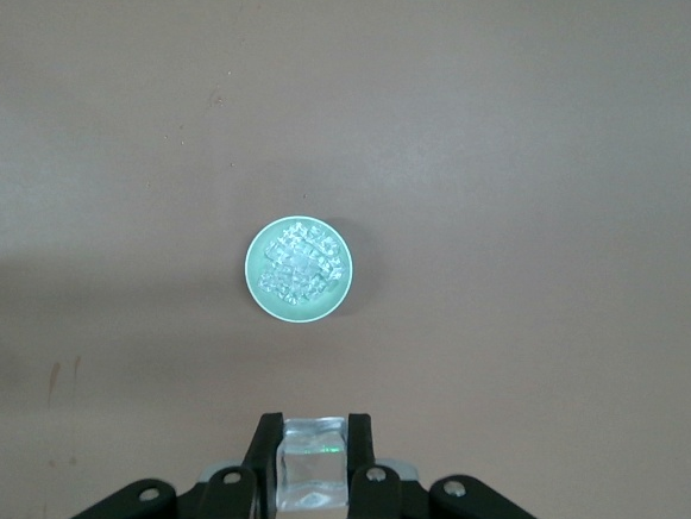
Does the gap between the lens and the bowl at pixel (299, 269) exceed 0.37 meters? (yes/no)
Yes.

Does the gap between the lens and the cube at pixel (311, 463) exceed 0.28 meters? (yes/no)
No.

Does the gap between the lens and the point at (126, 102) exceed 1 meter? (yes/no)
No.

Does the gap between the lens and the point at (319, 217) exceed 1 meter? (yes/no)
No.

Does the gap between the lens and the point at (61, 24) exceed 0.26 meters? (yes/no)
Yes.

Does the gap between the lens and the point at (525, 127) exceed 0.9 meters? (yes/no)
No.

